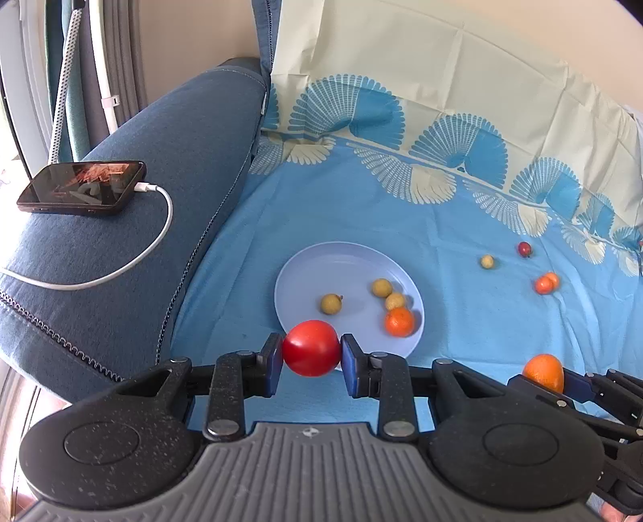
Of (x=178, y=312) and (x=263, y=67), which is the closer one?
(x=178, y=312)

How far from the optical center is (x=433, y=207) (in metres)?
0.547

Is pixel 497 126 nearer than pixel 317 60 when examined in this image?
No

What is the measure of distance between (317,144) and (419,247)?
301mm

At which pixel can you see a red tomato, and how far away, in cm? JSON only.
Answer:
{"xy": [312, 347], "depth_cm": 13.7}

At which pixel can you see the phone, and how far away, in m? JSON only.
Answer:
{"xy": [82, 186], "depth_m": 0.222}

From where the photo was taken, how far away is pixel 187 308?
34.1 cm

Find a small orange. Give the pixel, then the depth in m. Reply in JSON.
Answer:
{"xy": [399, 321], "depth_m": 0.349}

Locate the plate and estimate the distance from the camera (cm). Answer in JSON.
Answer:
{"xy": [306, 281], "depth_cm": 38.8}

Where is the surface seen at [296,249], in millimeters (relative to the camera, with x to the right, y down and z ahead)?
(-25, -27, 432)

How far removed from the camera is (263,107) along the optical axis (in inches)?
21.65

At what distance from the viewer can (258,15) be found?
1.569 ft

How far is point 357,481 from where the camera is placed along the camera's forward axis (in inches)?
1.74

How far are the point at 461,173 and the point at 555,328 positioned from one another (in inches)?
16.46

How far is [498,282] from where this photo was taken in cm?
45.4

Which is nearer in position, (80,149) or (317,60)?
(317,60)

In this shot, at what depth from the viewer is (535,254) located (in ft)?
1.681

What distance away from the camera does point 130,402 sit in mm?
62

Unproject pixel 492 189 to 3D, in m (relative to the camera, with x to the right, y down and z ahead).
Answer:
(0.442, -0.196, 0.627)

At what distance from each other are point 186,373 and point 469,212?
2.035ft

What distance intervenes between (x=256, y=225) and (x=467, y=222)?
40.6 cm
